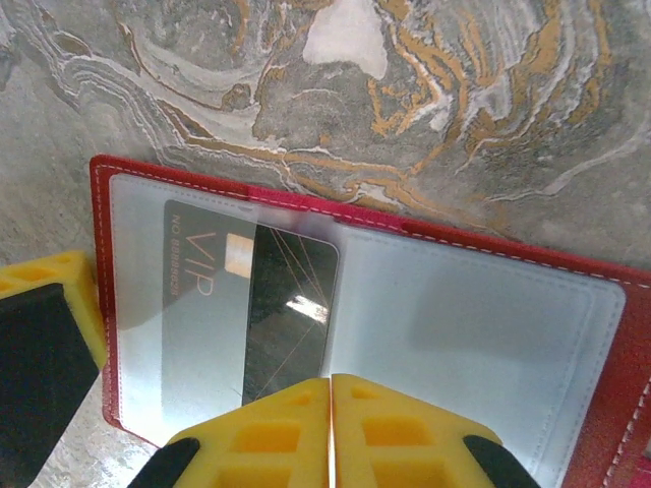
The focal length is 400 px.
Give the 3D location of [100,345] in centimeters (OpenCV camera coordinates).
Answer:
(-7.4, 3.3, 12.8)

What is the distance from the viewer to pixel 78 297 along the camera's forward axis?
11.7 centimetres

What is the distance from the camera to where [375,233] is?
0.099 metres

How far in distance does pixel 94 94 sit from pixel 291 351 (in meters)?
0.103

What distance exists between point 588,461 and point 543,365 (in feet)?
0.081

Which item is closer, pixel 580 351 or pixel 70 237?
pixel 580 351

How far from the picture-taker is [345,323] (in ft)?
0.351

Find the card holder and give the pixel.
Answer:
(636,346)

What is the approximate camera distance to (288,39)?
0.318ft

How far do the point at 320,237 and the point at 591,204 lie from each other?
6.0 cm

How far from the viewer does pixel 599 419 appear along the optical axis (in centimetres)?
8.8

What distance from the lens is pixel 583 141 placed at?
0.078 m

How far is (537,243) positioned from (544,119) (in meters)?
0.026

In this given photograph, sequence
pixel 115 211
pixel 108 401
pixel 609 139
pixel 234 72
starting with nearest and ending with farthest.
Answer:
pixel 609 139 → pixel 234 72 → pixel 115 211 → pixel 108 401

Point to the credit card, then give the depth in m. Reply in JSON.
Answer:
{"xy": [290, 305], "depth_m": 0.112}

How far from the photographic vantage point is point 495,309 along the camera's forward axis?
9.2 centimetres

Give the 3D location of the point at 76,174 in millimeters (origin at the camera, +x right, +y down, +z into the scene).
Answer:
(-88, -25, 139)

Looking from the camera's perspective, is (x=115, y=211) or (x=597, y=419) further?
(x=115, y=211)

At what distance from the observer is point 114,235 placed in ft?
0.434
